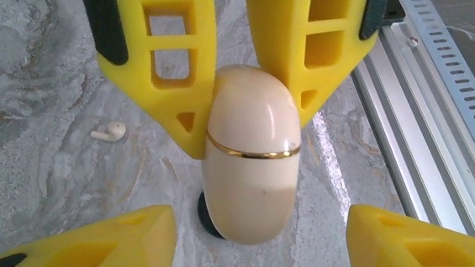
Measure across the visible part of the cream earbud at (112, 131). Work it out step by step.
Actual size ≈ 2.5 cm
Endpoints: (99, 139), (124, 126)
Apparent size = sqrt((124 - 99)^2 + (139 - 126)^2) = 28 px
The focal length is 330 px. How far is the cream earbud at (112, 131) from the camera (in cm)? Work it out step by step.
Depth = focal length * actual size / apparent size = 330 * 2.5 / 28 = 29.5 cm
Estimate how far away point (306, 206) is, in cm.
28.6
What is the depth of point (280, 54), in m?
0.090
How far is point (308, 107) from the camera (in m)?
0.093
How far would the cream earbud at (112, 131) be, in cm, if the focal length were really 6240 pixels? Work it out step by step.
Depth = focal length * actual size / apparent size = 6240 * 2.5 / 28 = 557.1 cm
